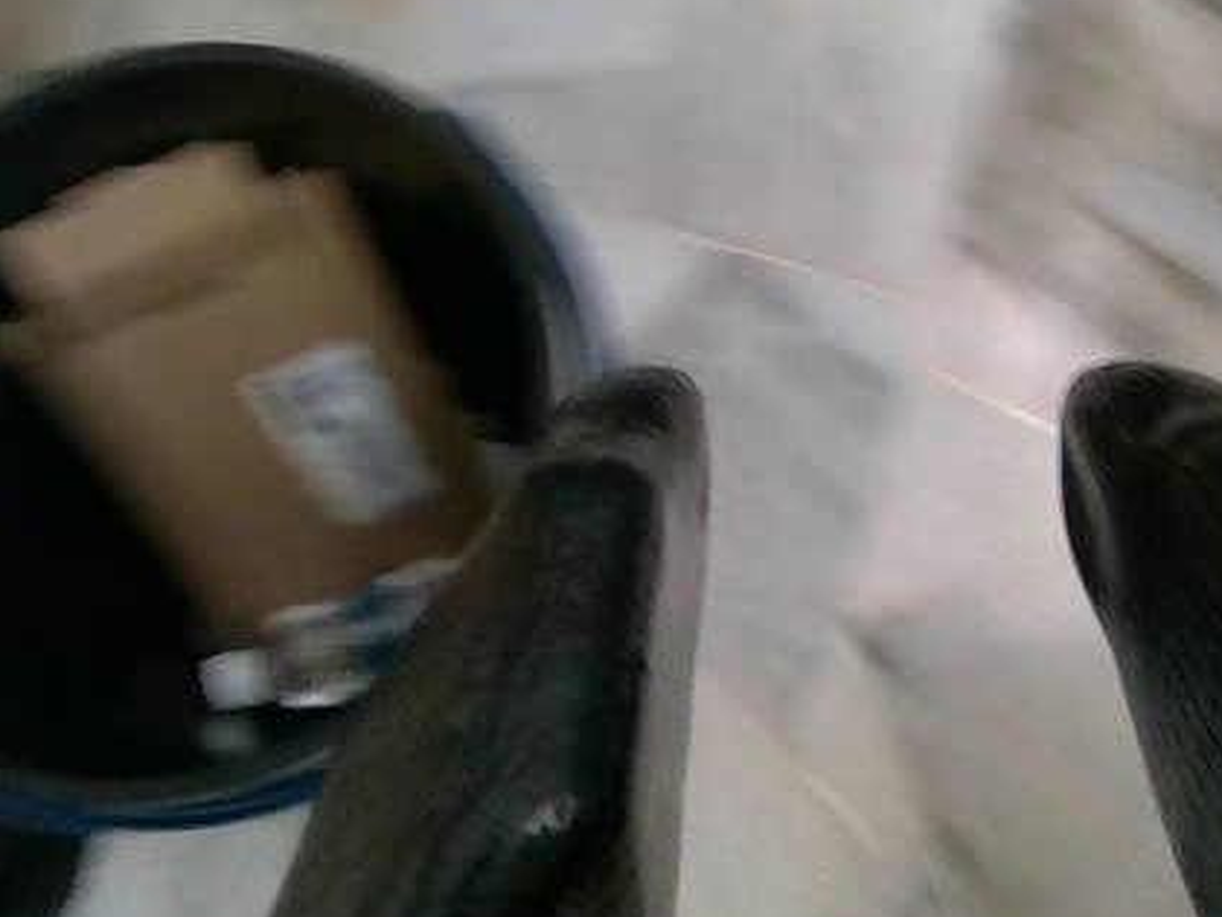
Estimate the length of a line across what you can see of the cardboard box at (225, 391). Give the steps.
True size ≈ 15.5 cm
Edges: (94, 458), (397, 304)
Size in the image = √((397 − 94)² + (458 − 304)²) = 340 px
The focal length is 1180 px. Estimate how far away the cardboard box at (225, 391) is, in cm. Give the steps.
Distance from the camera = focal length × true size ÷ size in the image = 1180 × 15.5 ÷ 340 = 53.8 cm
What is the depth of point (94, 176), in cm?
49.5
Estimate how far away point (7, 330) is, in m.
0.500
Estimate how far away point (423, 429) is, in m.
0.608
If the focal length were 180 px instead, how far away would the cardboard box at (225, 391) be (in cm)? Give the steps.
Distance from the camera = focal length × true size ÷ size in the image = 180 × 15.5 ÷ 340 = 8.2 cm
